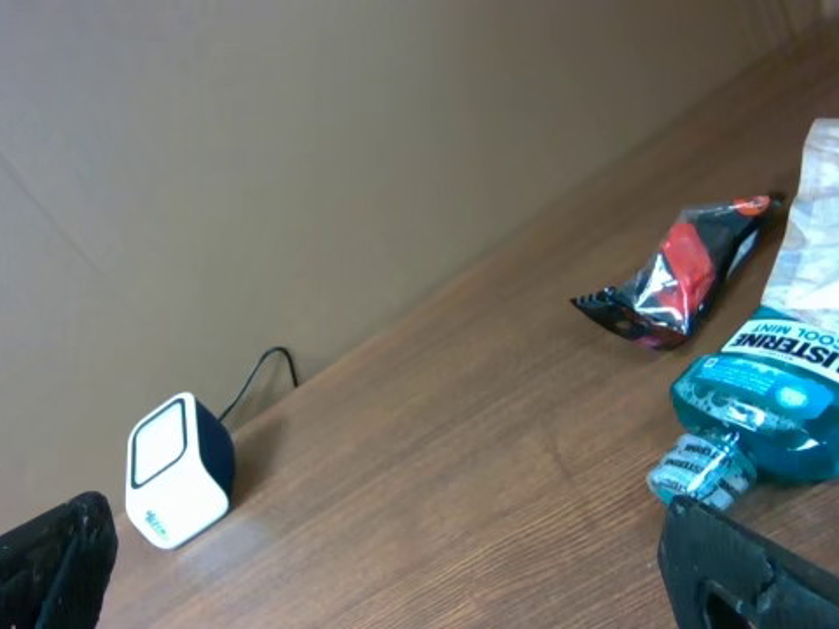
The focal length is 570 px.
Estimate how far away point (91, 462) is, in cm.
67.4
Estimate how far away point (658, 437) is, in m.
0.31
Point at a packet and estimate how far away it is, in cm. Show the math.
Location: (651, 311)
Edge pixels: (613, 333), (780, 197)
Size in the image = √((780 - 613)² + (333 - 197)²) = 215 px
Physical size ≈ 13.8 cm
Distance from the camera = focal length × physical size / size in the image = 570 × 13.8 / 215 = 36.6 cm
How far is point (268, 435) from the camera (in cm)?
60.1
